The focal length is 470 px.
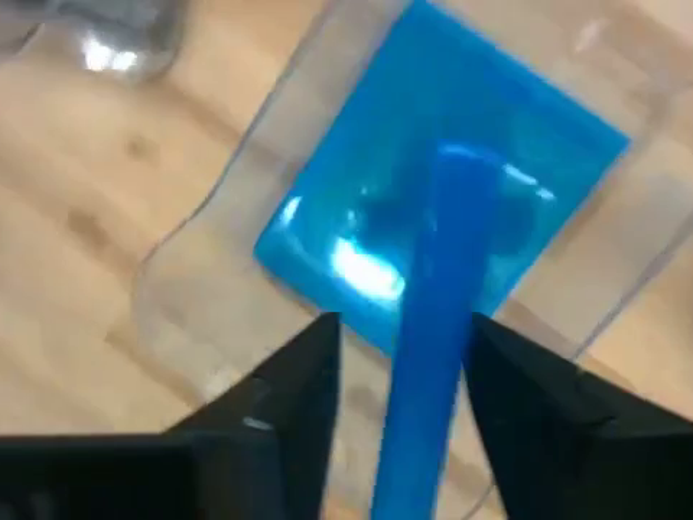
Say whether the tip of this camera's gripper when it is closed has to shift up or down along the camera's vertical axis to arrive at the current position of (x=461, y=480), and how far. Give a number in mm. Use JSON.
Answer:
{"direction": "down", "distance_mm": 122}

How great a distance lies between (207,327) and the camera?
0.312 m

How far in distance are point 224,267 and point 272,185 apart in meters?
0.062

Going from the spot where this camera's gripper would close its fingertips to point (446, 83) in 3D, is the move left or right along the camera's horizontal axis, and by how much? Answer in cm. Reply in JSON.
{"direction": "right", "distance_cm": 4.1}

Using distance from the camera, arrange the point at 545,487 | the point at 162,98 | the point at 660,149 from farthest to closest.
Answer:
the point at 162,98 → the point at 660,149 → the point at 545,487

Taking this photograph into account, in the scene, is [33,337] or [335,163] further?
[33,337]

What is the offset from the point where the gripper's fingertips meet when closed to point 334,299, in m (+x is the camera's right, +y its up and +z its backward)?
(-0.022, -0.005, -0.174)

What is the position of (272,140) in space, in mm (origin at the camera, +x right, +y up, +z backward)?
(-45, 73, -288)

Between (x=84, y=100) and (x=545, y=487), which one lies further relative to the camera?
(x=84, y=100)

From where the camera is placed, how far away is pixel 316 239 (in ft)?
0.918

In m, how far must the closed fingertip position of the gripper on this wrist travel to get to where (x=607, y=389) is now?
0.048

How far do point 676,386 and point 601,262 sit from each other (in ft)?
0.286

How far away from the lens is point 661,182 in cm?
25.2

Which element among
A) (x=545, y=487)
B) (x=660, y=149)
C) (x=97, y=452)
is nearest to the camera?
(x=97, y=452)

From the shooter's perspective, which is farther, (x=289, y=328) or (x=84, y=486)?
(x=289, y=328)

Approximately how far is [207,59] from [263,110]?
0.047 metres

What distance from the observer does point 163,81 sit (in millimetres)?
296

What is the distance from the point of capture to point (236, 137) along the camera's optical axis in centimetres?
29.2

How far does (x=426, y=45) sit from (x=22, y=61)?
0.261m

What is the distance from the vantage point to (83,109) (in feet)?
1.012

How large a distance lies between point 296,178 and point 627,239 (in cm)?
19.6

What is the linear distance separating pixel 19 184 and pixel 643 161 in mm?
393

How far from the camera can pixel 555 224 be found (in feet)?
0.850

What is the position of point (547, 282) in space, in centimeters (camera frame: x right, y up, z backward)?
(11.9, -1.3, -27.1)

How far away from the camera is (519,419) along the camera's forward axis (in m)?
0.075

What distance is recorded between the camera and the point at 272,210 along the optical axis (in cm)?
29.4

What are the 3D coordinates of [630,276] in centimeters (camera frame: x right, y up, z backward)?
(16.4, -1.0, -26.2)
